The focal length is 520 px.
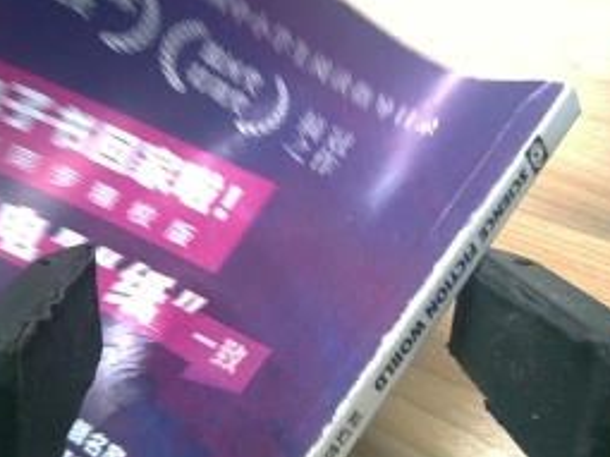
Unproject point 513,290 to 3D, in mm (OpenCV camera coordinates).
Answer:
(29, 9, 79)

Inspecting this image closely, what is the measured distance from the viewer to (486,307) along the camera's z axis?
0.271ft

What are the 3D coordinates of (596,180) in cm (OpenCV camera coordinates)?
(9.6, -1.6, 18.8)

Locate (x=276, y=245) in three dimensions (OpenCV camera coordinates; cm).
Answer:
(-0.6, 0.3, 10.7)

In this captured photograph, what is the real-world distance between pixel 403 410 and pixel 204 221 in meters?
0.080

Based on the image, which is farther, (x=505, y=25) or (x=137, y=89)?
(x=505, y=25)

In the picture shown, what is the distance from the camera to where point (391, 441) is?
0.140 m

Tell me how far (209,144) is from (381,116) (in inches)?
1.45

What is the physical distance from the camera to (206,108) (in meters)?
0.108

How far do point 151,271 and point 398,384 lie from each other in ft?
0.266

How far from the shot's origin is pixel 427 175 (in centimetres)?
10.4

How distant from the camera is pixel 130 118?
0.338 ft

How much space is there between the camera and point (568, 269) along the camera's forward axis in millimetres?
167

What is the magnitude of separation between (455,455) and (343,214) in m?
0.073

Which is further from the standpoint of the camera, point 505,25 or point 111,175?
point 505,25

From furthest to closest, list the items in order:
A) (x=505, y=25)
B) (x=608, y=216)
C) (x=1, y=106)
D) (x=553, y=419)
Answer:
(x=505, y=25)
(x=608, y=216)
(x=1, y=106)
(x=553, y=419)

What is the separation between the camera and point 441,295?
8.2 cm

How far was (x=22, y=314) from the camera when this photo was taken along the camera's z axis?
0.059 metres

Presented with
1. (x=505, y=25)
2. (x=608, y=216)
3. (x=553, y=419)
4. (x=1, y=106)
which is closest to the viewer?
(x=553, y=419)

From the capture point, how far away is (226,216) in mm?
107

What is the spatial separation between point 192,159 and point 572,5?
22.6 cm

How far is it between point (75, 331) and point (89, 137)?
0.046 m

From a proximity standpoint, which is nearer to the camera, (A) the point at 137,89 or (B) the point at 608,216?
(A) the point at 137,89
